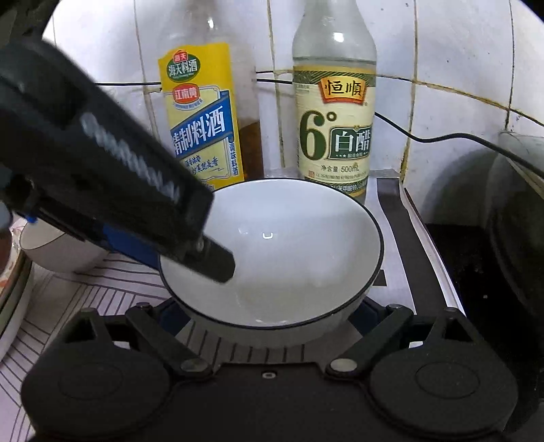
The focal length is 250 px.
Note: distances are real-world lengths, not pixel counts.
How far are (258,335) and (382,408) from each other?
53 mm

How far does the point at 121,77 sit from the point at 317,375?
340 mm

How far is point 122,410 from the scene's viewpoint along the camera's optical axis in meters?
0.036

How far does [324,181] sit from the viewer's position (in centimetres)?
19.4

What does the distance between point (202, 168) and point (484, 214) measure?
386mm

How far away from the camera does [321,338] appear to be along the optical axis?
141 millimetres

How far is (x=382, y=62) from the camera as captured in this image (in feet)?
0.630

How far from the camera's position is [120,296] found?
0.174m

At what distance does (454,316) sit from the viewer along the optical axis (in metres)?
0.072

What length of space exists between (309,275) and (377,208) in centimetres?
13.1

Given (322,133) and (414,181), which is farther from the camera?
(414,181)

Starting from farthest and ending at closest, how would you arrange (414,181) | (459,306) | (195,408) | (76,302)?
(414,181), (76,302), (459,306), (195,408)

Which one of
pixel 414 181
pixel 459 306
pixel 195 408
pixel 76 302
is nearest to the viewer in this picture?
pixel 195 408

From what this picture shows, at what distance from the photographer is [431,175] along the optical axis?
262 millimetres

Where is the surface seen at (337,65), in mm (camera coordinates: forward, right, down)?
(136, 45, -113)

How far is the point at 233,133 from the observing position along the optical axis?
18.3 cm

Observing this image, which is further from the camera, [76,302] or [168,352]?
[76,302]

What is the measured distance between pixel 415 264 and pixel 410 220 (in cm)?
6.1

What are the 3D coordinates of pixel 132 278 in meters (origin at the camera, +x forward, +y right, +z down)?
(0.189, -0.115, 0.036)

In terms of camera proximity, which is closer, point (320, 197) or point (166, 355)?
point (166, 355)

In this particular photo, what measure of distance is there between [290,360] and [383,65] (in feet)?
0.894

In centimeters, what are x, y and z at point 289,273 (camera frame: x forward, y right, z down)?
(15.8, 1.3, 2.4)

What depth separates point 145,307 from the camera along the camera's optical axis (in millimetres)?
89
